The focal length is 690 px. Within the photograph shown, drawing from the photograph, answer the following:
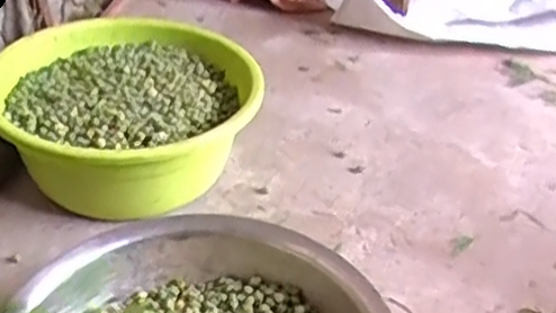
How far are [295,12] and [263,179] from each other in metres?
0.671

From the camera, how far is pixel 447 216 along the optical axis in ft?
3.806

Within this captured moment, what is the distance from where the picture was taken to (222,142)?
107.2 centimetres

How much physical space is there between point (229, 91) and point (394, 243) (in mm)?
373

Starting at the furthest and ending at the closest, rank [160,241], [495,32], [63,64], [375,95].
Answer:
[495,32]
[375,95]
[63,64]
[160,241]

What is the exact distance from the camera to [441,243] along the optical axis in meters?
1.103

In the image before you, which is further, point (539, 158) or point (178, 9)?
point (178, 9)

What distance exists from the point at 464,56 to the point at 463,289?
2.473ft

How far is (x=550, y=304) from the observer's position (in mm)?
991

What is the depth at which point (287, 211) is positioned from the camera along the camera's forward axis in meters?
1.138

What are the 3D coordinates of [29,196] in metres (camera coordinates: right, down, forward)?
(-0.392, 0.063, 1.088)

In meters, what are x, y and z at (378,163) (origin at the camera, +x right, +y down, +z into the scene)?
(0.182, 0.013, 1.250)

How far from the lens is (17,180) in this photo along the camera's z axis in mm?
1078

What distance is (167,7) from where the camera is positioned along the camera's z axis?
5.584 ft

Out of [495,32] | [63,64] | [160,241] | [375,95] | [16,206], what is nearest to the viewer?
[160,241]

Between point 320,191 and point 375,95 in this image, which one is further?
point 375,95

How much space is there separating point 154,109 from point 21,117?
20.4 centimetres

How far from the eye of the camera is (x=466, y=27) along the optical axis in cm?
170.5

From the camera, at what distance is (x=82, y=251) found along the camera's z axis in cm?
81.6

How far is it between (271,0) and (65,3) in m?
0.525

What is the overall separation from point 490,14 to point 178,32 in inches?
33.36

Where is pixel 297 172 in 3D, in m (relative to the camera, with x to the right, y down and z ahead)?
(0.035, 0.029, 1.223)
